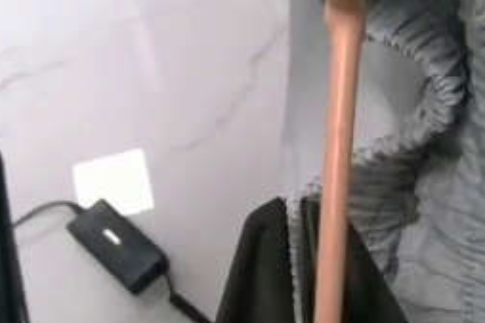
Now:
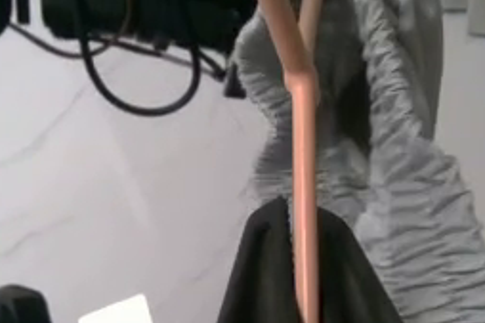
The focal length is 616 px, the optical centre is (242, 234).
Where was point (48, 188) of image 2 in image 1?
[43, 24]
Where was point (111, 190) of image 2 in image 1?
[111, 35]
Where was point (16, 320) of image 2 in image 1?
out of view
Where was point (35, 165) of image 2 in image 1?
out of view
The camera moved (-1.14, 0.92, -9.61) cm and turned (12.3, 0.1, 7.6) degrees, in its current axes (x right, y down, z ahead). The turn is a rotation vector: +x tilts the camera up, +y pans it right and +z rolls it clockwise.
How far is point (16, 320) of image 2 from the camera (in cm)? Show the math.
Match in image 1: out of view, so can't triangulate
Estimated depth ≈ 62.6 cm
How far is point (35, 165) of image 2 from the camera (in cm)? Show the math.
Match in image 1: out of view, so can't triangulate
Estimated depth ≈ 183.1 cm
